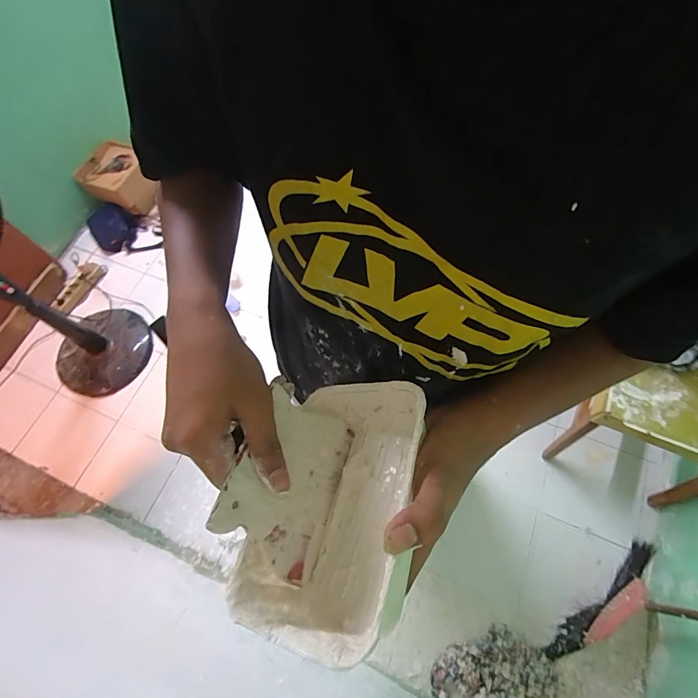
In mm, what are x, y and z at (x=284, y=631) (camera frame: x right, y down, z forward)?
(-37, 164, 223)

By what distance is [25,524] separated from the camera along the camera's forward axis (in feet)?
3.299

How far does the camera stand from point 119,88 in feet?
6.083

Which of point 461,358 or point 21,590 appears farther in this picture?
point 21,590

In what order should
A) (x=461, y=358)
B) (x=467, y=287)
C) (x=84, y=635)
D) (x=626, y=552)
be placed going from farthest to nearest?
(x=626, y=552) > (x=84, y=635) > (x=461, y=358) > (x=467, y=287)

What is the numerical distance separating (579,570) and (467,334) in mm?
1340

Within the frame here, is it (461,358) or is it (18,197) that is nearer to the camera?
(461,358)

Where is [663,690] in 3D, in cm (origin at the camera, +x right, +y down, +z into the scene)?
(82.4, 89.4, 100.4)

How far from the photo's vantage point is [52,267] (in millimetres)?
1685

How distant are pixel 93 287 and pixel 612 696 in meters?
2.373

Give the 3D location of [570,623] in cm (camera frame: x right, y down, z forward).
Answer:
(64.9, 80.6, 112.7)

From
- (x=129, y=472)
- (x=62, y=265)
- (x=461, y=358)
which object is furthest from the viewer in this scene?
(x=62, y=265)

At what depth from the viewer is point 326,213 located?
246mm

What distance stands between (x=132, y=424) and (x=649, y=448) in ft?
6.143

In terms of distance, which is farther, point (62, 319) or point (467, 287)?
point (62, 319)

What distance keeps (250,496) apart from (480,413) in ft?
0.558

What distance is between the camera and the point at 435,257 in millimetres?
225

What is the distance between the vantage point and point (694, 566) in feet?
3.398

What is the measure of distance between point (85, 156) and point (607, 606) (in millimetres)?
2605

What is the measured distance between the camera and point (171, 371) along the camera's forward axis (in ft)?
0.876

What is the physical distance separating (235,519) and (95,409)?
1584 millimetres

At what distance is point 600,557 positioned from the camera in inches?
47.59

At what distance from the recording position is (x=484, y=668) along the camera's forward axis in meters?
1.072
